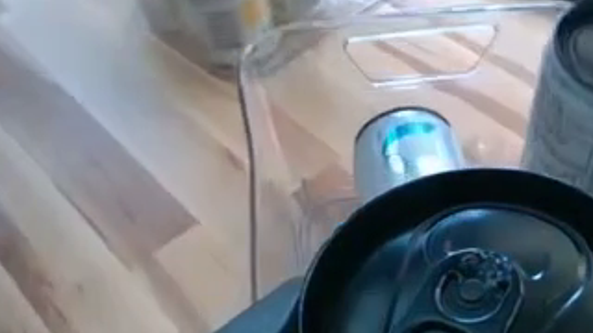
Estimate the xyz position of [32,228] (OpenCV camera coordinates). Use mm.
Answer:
(-142, 35, 365)

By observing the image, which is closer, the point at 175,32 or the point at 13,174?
the point at 13,174

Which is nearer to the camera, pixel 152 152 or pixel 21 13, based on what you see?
pixel 152 152

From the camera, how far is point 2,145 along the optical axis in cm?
41.7

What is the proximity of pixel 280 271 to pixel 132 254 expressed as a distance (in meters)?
0.081

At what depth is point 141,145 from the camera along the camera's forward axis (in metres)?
0.401

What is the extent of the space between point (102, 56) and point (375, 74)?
7.74 inches

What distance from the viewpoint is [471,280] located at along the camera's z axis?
8.4 cm

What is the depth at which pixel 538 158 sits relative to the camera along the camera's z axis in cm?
18.3

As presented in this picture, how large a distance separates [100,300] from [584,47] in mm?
263

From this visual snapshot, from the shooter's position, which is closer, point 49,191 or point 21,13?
point 49,191

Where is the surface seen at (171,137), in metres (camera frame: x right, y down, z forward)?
(-0.076, -0.017, 0.403)

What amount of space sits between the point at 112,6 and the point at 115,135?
0.500 feet

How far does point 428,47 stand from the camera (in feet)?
1.440

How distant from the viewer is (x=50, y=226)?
36.4 centimetres

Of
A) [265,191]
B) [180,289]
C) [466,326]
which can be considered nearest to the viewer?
[466,326]

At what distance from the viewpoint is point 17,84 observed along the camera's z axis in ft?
1.502

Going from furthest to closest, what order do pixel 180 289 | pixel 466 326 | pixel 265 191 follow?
pixel 265 191
pixel 180 289
pixel 466 326

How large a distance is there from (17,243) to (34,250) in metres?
0.012

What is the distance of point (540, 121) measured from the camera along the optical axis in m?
0.177

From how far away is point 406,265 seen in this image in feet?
0.296

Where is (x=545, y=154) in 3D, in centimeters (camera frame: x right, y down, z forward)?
(7.8, -0.4, 17.8)

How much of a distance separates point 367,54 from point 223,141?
0.126 m
